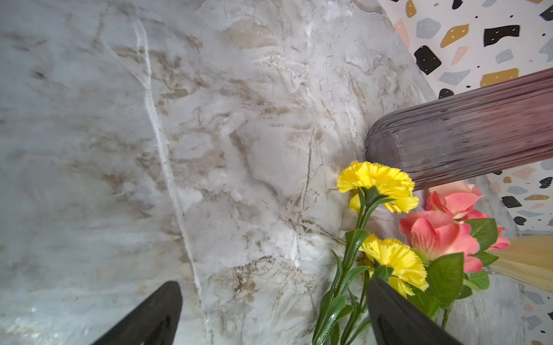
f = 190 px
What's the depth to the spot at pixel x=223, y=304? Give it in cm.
Depth: 15.3 centimetres.
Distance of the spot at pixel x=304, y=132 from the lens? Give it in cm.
It's roughly 21.6 centimetres from the lens.
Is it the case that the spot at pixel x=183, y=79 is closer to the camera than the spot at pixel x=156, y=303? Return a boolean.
false
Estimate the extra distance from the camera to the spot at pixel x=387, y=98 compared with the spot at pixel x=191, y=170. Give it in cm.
About 15.1 centimetres further away.
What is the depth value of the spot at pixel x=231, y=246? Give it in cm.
Depth: 16.2 centimetres.
